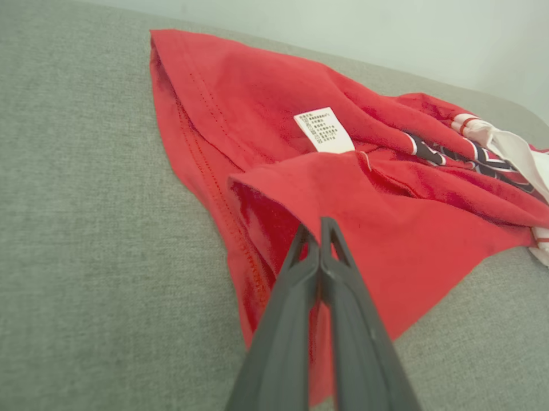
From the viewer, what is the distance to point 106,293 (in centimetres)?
11.0

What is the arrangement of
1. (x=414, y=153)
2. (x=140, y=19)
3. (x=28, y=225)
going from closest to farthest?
(x=28, y=225) → (x=414, y=153) → (x=140, y=19)

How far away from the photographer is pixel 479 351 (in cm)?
14.3

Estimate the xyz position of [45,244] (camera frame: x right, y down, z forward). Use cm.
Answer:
(-8.7, 1.5, 11.2)

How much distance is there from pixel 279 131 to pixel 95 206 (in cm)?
10.0

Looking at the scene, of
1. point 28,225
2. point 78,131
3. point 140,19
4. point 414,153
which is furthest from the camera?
point 140,19

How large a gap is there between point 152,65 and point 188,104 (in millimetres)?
43

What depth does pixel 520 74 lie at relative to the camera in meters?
0.580

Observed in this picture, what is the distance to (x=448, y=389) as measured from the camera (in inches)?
5.07

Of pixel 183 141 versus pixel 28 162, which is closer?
pixel 28 162

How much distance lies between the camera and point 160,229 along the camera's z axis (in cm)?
12.8

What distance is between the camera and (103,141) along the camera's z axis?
142 millimetres

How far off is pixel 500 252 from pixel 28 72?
1.065 feet

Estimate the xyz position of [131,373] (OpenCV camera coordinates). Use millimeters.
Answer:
(-51, 60, 100)

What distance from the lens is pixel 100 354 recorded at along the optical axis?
0.100m

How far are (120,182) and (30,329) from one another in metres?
0.065

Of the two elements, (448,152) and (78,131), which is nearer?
(78,131)

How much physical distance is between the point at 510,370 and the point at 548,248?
0.381ft

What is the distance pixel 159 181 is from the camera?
5.52 inches

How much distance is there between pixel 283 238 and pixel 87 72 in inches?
5.69

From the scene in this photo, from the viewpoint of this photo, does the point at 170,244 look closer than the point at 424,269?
Yes

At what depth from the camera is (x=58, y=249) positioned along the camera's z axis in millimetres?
112

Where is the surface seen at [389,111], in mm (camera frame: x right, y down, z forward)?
(85, -70, 196)
